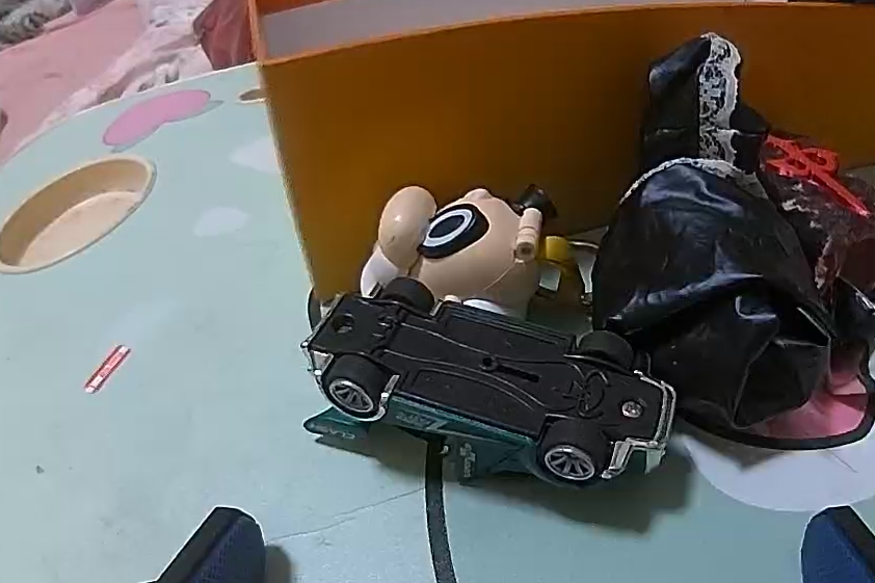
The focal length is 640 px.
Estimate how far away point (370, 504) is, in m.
0.120
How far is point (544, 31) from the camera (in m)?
0.132
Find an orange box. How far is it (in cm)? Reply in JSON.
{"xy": [456, 63], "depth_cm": 12.9}
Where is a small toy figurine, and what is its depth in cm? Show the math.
Position in the image: (473, 250)
Edge pixels: (378, 231), (541, 254)
Span in pixels = √((541 - 378)² + (254 - 231)²) = 165 px
Actual span ≈ 3.5 cm
Distance = focal length · actual span / span in pixels = 640 · 3.5 / 165 = 13.6 cm
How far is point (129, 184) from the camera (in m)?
0.225
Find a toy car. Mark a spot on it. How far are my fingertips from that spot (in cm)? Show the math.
Where the fingertips would meet: pixel (530, 497), depth ≈ 13.1 cm
Toy car: pixel (513, 396), depth ≈ 11.1 cm
Forward = object depth - fingertip depth = 11.1 - 13.1 = -2.0 cm
Right of the fingertips ≈ -0.3 cm
Down from the fingertips ≈ -2.3 cm
Straight-line distance = √(forward² + right² + down²) = √((-2.0)² + (-0.3)² + (-2.3)²) = 3.1 cm
